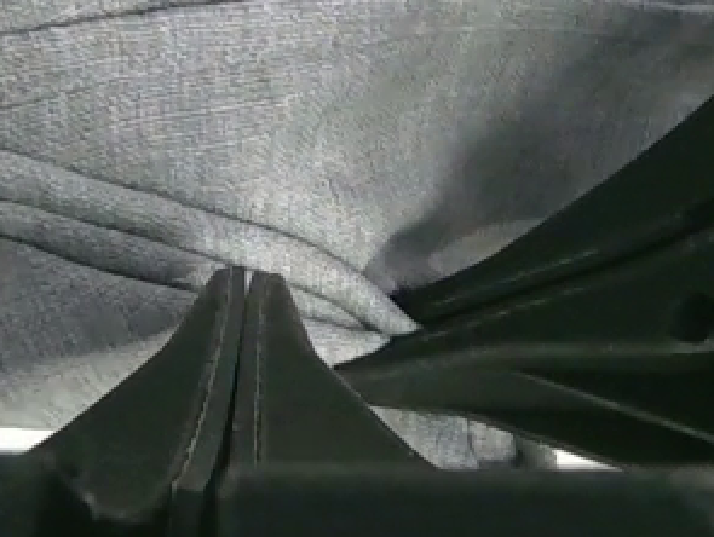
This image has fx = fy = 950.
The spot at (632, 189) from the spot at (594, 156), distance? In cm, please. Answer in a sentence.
The distance of the spot at (632, 189) from the spot at (594, 156) is about 5.7 cm.
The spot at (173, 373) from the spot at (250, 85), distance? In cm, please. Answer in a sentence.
The distance of the spot at (173, 373) from the spot at (250, 85) is about 5.8 cm.
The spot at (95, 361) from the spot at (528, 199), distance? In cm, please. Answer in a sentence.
The distance of the spot at (95, 361) from the spot at (528, 199) is about 11.7 cm.
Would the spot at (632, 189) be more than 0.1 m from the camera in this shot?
yep
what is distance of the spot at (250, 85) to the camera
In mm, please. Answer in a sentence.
The spot at (250, 85) has a depth from the camera of 143 mm.
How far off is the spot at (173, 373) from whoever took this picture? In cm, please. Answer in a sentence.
The spot at (173, 373) lies at roughly 10.1 cm from the camera.
